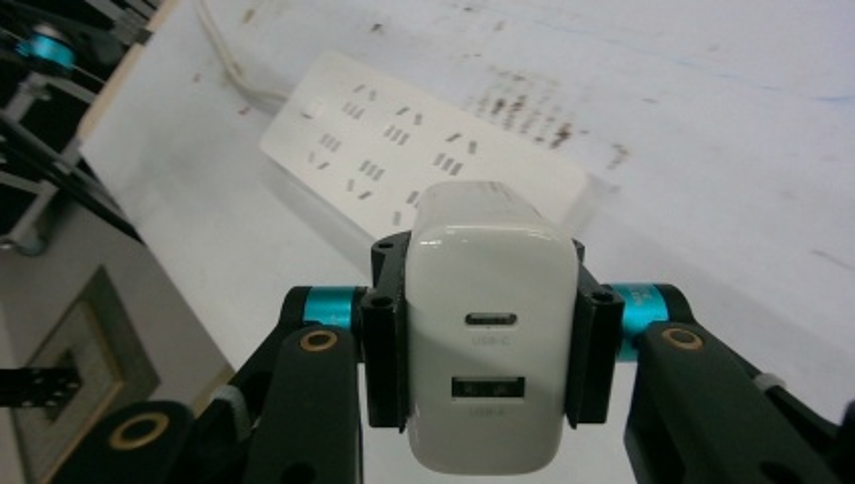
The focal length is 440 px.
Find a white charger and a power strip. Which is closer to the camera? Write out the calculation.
White charger: pixel (491, 257), depth ≈ 7.5 cm
Power strip: pixel (365, 138), depth ≈ 26.7 cm
Comparison: 7.5 < 26.7
Answer: white charger
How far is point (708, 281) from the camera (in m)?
0.192
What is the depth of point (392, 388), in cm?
8.0
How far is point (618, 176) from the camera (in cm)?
22.3
